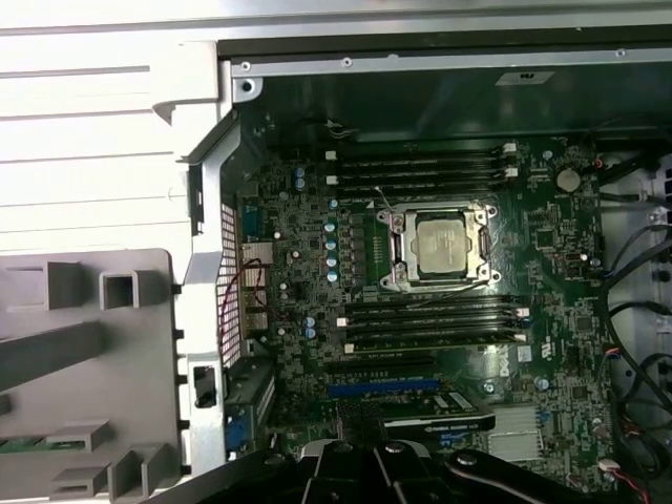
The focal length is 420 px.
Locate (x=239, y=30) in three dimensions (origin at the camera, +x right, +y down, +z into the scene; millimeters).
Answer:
(-85, -205, 376)

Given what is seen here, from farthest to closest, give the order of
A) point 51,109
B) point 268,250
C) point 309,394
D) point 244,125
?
1. point 51,109
2. point 309,394
3. point 268,250
4. point 244,125

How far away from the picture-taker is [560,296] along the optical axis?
1.159 feet

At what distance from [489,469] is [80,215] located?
385 mm

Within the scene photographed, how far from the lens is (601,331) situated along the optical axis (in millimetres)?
353

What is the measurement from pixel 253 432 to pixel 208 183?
142 mm

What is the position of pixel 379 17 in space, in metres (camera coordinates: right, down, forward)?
(0.042, -0.219, 0.379)

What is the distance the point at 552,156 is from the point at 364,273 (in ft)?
0.627

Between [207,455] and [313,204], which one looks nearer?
[207,455]

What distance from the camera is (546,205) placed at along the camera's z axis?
35.5 cm

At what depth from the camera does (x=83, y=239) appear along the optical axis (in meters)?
0.367

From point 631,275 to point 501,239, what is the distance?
129mm

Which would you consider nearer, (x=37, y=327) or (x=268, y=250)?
(x=268, y=250)

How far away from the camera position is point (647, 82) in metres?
0.238

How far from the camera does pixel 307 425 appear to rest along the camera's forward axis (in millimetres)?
340

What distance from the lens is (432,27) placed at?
38.1cm

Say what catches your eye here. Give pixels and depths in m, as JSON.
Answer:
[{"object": "dark green motherboard", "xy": [546, 235], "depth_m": 0.354}]

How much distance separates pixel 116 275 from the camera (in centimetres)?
32.4
